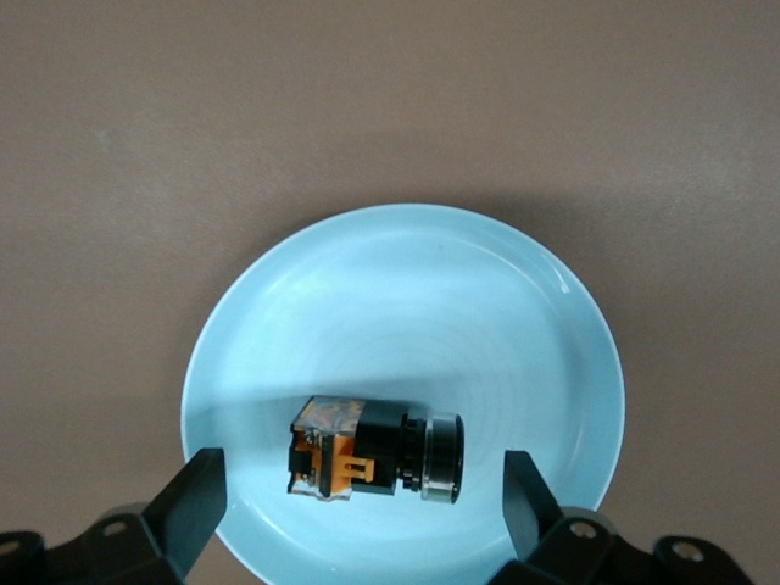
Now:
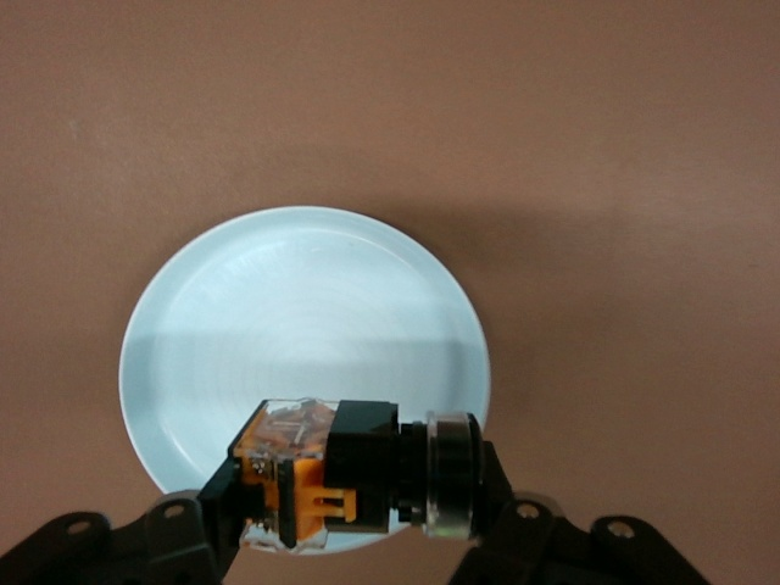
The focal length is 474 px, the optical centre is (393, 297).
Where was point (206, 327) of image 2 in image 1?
[276, 361]
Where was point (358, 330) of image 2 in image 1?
[455, 348]
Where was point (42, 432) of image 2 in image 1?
[95, 499]
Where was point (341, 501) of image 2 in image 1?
moved
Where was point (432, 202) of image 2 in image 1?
[530, 188]
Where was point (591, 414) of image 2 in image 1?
[733, 422]
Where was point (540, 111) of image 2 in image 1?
[652, 64]
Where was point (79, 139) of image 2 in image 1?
[111, 153]
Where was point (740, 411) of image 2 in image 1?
out of view
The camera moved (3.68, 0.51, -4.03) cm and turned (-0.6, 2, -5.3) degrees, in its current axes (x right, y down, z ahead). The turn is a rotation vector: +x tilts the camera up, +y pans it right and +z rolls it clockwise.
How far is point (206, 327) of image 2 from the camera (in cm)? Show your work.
Same point in image 1: (276, 361)
Lens distortion: small
Without the rotation = (276, 361) rotated by (0.6, -2, 5.3) degrees = (253, 345)
Disparity in x = 253 − 206 = 47 px
Pixels from centre = 253 − 393 = -140 px
Depth = (focal length × move right − pixels from centre × move ahead) / disparity = (474 × 3.68 − (-140) × (-4.03)) / 47 = (1744.32 − 564.2) / 47 = 1180.12 / 47 = 25.1 cm
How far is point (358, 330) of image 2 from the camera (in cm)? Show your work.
Same point in image 1: (455, 348)
Lens distortion: small
Without the rotation = (455, 348) rotated by (0.6, -2, 5.3) degrees = (433, 348)
Disparity in x = 433 − 358 = 75 px
Pixels from centre = 433 − 393 = 40 px
Depth = (focal length × move right − pixels from centre × move ahead) / disparity = (474 × 3.68 − 40 × (-4.03)) / 75 = (1744.32 − (-161.2)) / 75 = 1905.52 / 75 = 25.4 cm
